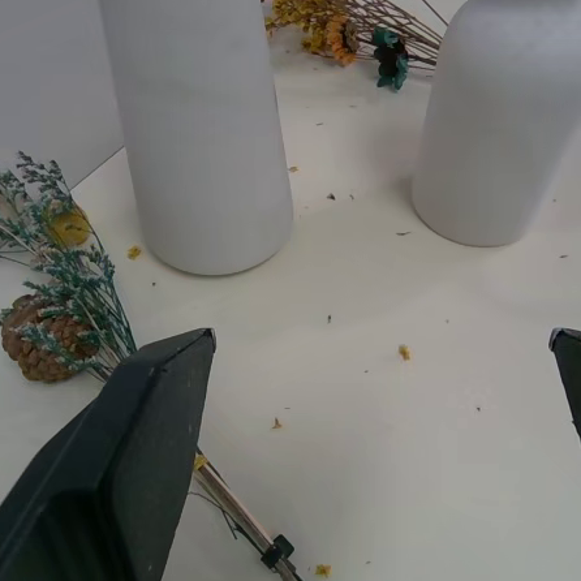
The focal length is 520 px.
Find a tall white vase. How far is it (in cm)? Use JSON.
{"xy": [524, 55], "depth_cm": 21.0}
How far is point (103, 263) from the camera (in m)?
0.26
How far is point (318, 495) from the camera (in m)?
0.21
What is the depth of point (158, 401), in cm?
7.3
